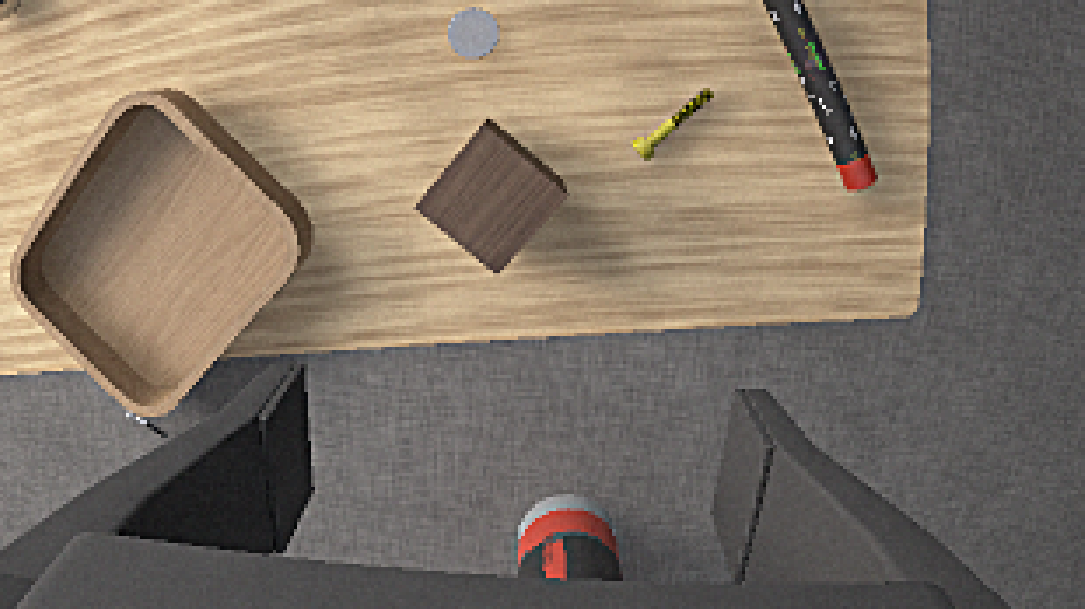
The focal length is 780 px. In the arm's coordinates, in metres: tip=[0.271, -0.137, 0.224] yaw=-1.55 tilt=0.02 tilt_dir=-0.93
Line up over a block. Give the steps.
Block: at (491, 197)
Spot straight below the gripper: (522, 202)
Offset right in the image ≈ -0.013 m
Offset up in the image ≈ 0.001 m
Image right, in the arm's axes = (cos(yaw), sin(yaw)) = (cos(-1.55), sin(-1.55)) = (0.021, -1.000)
Image up, in the arm's axes = (-sin(yaw), cos(yaw)) = (1.000, 0.021)
Move = offset right · image right + offset up · image up = -0.013 · (0.021, -1.000) + 0.001 · (1.000, 0.021) = (0.001, 0.013) m
Goal = tip + move = (0.271, -0.137) + (0.001, 0.013) = (0.272, -0.124) m
Distance to move = √(0.001² + 0.013²) = 0.013 m
Lined up before the move (within 0.02 m)? 0.013 < 0.02, so yes
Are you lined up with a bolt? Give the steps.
Bolt: at (670, 124)
Spot straight below the gripper: (522, 202)
Offset right in the image ≈ 0.067 m
Offset up in the image ≈ 0.035 m
Image right, in the arm's axes = (cos(yaw), sin(yaw)) = (cos(-1.55), sin(-1.55)) = (0.021, -1.000)
Image up, in the arm's axes = (-sin(yaw), cos(yaw)) = (1.000, 0.021)
Move = offset right · image right + offset up · image up = 0.067 · (0.021, -1.000) + 0.035 · (1.000, 0.021) = (0.036, -0.066) m
Goal = tip + move = (0.271, -0.137) + (0.036, -0.066) = (0.307, -0.203) m
Distance to move = √(0.036² + (-0.066)²) = 0.075 m
Lined up (within 0.02 m)? 0.075 ≥ 0.02, so no
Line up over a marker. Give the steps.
Marker: at (810, 61)
Spot straight below the gripper: (522, 202)
Offset right in the image ≈ 0.131 m
Offset up in the image ≈ 0.071 m
Image right, in the arm's axes = (cos(yaw), sin(yaw)) = (cos(-1.55), sin(-1.55)) = (0.021, -1.000)
Image up, in the arm's axes = (-sin(yaw), cos(yaw)) = (1.000, 0.021)
Move = offset right · image right + offset up · image up = 0.131 · (0.021, -1.000) + 0.071 · (1.000, 0.021) = (0.074, -0.130) m
Goal = tip + move = (0.271, -0.137) + (0.074, -0.130) = (0.345, -0.267) m
Distance to move = √(0.074² + (-0.130)²) = 0.150 m
Lined up before the move (within 0.02 m)? 0.150 ≥ 0.02, so no
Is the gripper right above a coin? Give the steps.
Coin: at (474, 33)
Spot straight below the gripper: (522, 202)
Offset right in the image ≈ -0.025 m
Offset up in the image ≈ 0.073 m
Image right, in the arm's axes = (cos(yaw), sin(yaw)) = (cos(-1.55), sin(-1.55)) = (0.021, -1.000)
Image up, in the arm's axes = (-sin(yaw), cos(yaw)) = (1.000, 0.021)
Move = offset right · image right + offset up · image up = -0.025 · (0.021, -1.000) + 0.073 · (1.000, 0.021) = (0.072, 0.027) m
Goal = tip + move = (0.271, -0.137) + (0.072, 0.027) = (0.343, -0.110) m
Distance to move = √(0.072² + 0.027²) = 0.077 m
Lined up (within 0.02 m)? 0.077 ≥ 0.02, so no
